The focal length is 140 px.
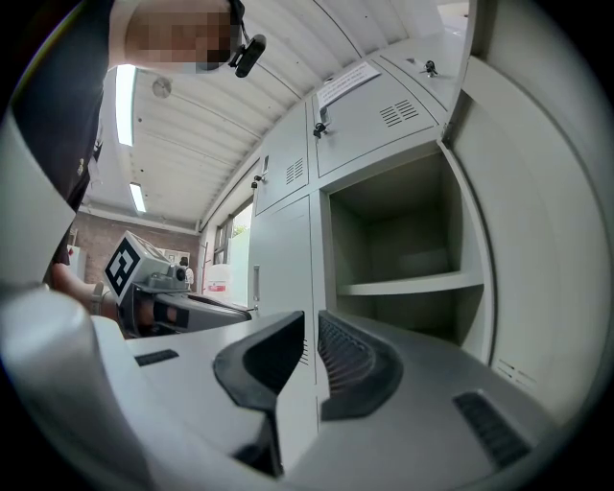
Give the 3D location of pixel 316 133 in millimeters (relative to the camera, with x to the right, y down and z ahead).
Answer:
(17, -268, 310)

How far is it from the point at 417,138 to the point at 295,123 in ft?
1.471

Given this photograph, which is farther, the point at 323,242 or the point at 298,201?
the point at 298,201

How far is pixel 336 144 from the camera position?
30.1 cm

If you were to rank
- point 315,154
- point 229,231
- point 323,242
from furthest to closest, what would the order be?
point 229,231
point 315,154
point 323,242

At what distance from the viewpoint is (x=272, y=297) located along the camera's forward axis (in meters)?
0.359

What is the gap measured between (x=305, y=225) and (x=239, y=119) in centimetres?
198.9

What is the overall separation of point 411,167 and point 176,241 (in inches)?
203.17

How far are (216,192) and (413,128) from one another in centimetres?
348.0

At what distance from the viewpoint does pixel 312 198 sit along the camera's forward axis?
1.061 feet

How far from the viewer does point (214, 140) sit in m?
1.559

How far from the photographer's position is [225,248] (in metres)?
3.025

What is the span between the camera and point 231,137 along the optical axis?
1.591 metres

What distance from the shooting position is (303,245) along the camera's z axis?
1.034 ft

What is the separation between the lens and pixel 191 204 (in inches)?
116.97

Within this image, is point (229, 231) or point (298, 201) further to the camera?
point (229, 231)

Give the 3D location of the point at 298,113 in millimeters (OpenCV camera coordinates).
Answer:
(-41, -503, 457)
